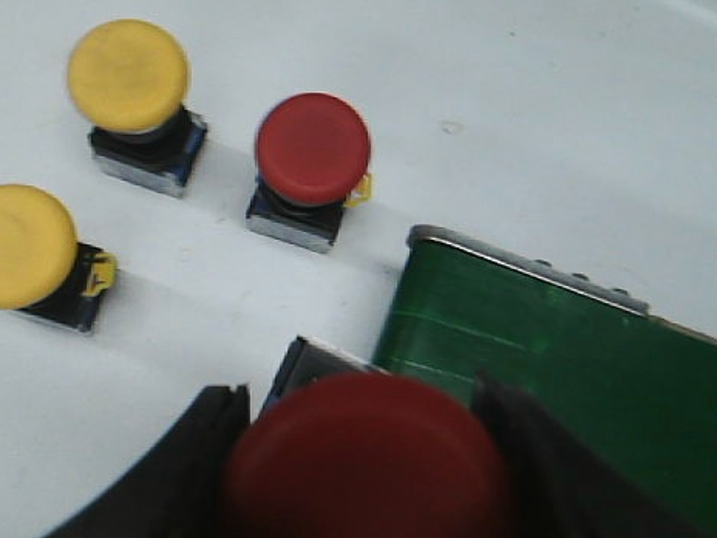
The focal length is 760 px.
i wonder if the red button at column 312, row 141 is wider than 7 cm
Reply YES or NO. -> NO
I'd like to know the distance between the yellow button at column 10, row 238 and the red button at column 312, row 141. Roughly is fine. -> 10 cm
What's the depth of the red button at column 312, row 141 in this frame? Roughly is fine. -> 24 cm
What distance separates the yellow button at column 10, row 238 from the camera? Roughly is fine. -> 23 cm
